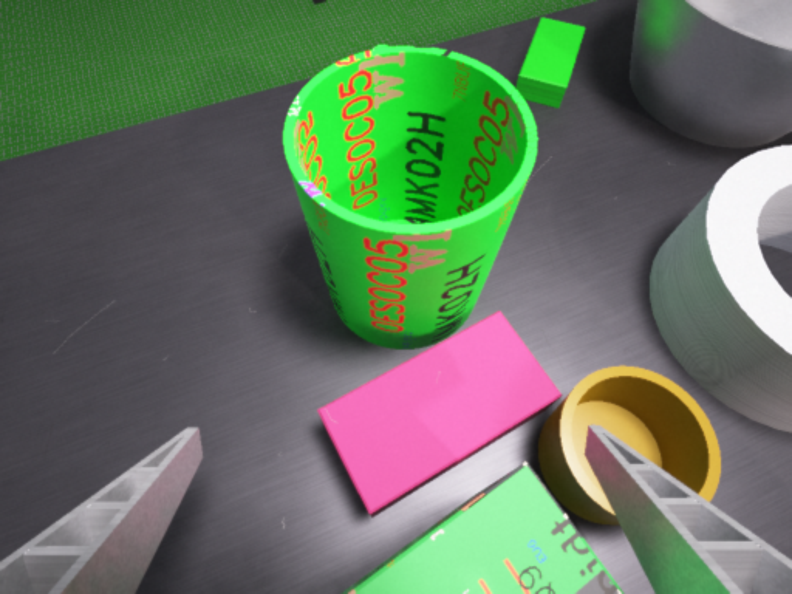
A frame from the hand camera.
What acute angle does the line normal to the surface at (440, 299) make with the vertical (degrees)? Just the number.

88

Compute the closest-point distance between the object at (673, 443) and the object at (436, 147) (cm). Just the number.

5.0

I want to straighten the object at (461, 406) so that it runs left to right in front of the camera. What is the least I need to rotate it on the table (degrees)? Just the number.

30

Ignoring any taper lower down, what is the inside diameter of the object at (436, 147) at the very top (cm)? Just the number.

7.1

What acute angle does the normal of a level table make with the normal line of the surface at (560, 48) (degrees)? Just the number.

0

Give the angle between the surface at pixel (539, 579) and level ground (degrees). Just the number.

0

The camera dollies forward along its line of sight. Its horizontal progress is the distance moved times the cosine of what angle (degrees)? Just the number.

63

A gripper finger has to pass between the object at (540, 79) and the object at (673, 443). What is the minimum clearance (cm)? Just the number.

17.1

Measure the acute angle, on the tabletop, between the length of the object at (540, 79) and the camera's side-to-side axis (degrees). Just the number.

69

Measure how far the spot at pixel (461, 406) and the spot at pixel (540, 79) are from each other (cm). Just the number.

19.6

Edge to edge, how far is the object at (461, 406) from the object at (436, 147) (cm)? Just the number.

0.7

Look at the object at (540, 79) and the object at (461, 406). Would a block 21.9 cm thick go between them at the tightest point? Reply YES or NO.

NO

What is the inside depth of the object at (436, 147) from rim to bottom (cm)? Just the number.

9.1

